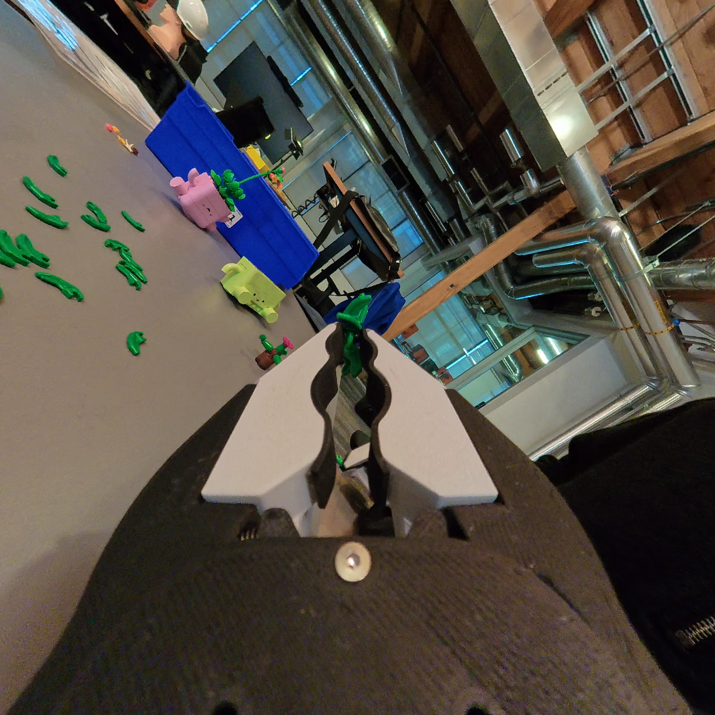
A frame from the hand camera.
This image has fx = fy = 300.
The distance between the lens and pixel x=686, y=302 is 8.3 feet.
Pixel x=357, y=213 has a depth from the camera of 5.5 feet.
Measured from the camera, pixel x=495, y=12 is 6.6 feet away.
The direct distance between pixel x=495, y=12 and pixel x=547, y=343 works out to 11.9 feet.
From the viewpoint of this photo, pixel x=690, y=117 is 7.0 feet away.
The vector from pixel x=686, y=302 to pixel x=550, y=196 has a length of 5.1 feet.
